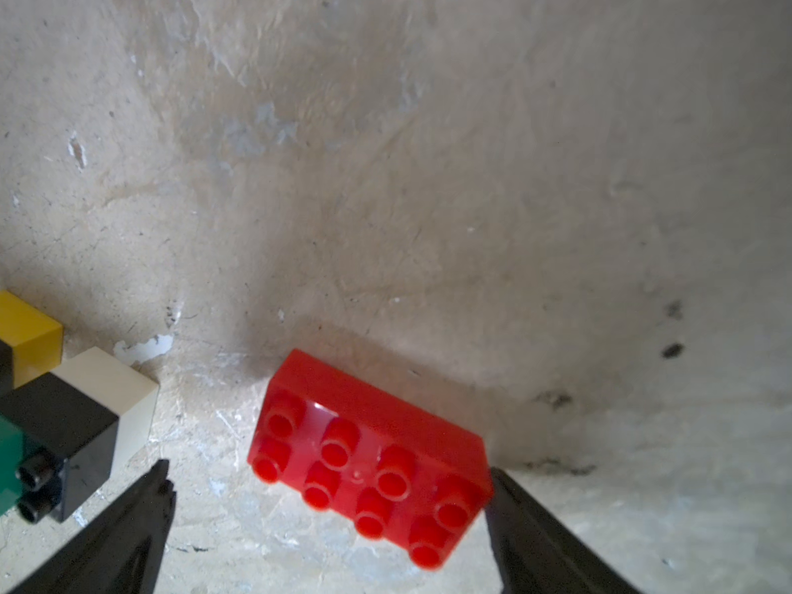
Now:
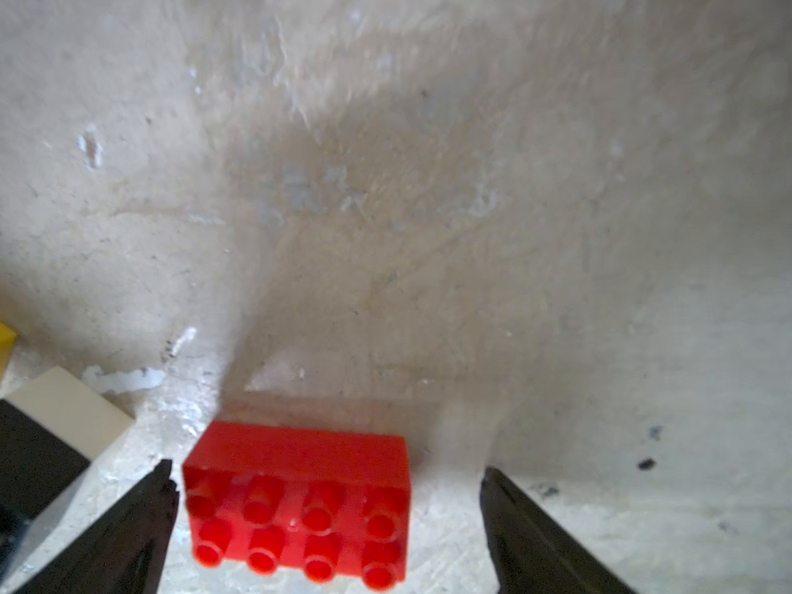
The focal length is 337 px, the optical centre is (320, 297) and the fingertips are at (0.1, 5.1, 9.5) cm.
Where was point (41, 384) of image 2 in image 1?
[78, 359]
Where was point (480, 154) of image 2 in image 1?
[394, 45]
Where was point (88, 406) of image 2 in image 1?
[115, 373]
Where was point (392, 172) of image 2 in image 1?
[314, 92]
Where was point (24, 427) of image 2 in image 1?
[64, 391]
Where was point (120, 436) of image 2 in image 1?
[147, 399]
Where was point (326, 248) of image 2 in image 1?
[274, 186]
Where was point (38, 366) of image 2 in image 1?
[81, 349]
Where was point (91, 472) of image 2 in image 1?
[124, 430]
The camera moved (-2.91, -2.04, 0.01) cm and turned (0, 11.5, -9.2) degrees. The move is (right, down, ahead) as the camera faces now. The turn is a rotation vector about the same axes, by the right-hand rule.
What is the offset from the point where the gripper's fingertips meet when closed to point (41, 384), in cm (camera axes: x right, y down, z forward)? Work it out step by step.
In image 1: (78, 359)
Lens distortion: small
Corrected for the turn = (78, 359) rotated by (0, -11.5, 9.2) degrees = (-52, 318)
Shift in x = -52 - 41 = -93 px
Pixels from centre = -52 - 320 = -372 px
Depth = (focal length · move right - pixels from centre · move ahead) / shift = (337 · (-2.91) - (-372) · 0.01) / (-93) = (-980.67 - (-3.72)) / (-93) = -976.95 / (-93) = 10.5 cm
Right of the camera ≈ -8.7 cm
Down from the camera ≈ 2.5 cm
From the fingertips = (right, down, depth) - fingertips = (-8.7, 2.5, 10.5) - (0.1, 5.1, 9.5) = (-8.8, -2.6, 1.0) cm
Would the fingertips close on that exact spot? no
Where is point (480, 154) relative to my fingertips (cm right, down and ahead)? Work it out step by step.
In image 1: (394, 45)
Lens distortion: small
Corrected for the turn = (394, 45) rotated by (0, -11.5, 9.2) degrees = (363, 63)
Shift in x = 363 - 480 = -117 px
Pixels from centre = 363 - 320 = 43 px
Depth = (focal length · move right - pixels from centre · move ahead) / shift = (337 · (-2.91) - 43 · 0.01) / (-117) = (-980.67 - 0.43) / (-117) = -981.1 / (-117) = 8.4 cm
Right of the camera ≈ 4.0 cm
Down from the camera ≈ -3.3 cm
From the fingertips = (right, down, depth) - fingertips = (4.0, -3.3, 8.4) - (0.1, 5.1, 9.5) = (3.9, -8.4, -1.1) cm
Would the fingertips close on that exact spot? no
